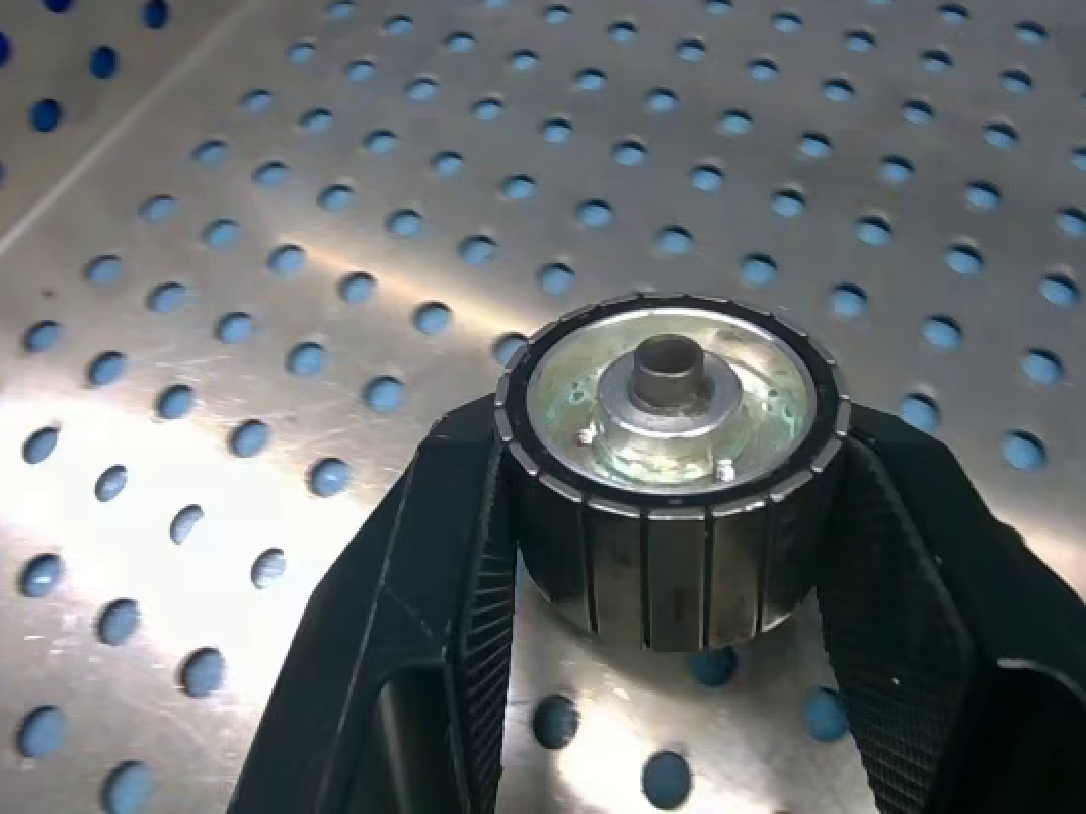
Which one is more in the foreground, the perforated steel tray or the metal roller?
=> The metal roller
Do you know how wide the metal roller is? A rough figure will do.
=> 34mm
